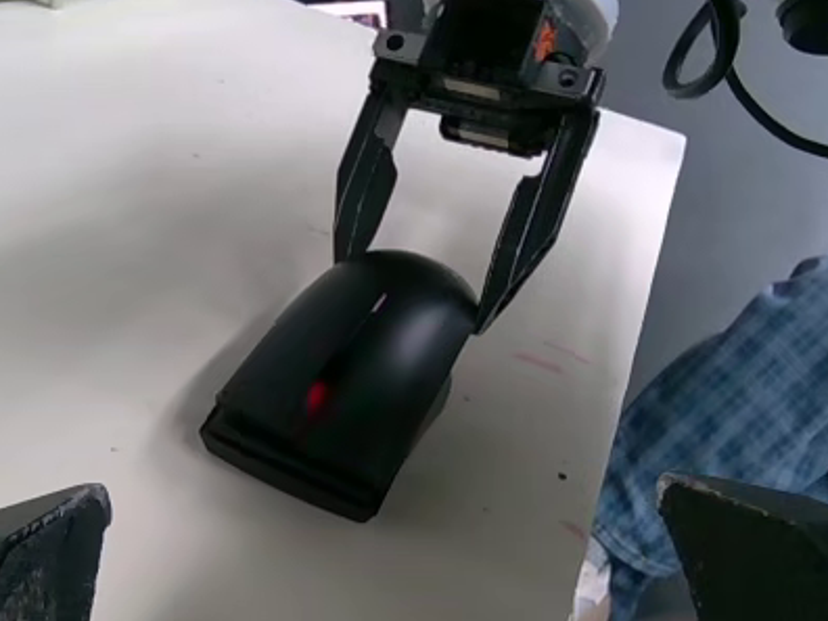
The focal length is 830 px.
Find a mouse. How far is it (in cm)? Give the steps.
Position in the image: (337, 394)
Edge pixels: (274, 326), (429, 422)
Span in pixels = sqrt((429 - 274)^2 + (422 - 326)^2) = 182 px
True span ≈ 5.7 cm
Depth = focal length * true span / span in pixels = 830 * 5.7 / 182 = 26.0 cm
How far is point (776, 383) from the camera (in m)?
0.838
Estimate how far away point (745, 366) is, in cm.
85.4
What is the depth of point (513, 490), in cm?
26.6
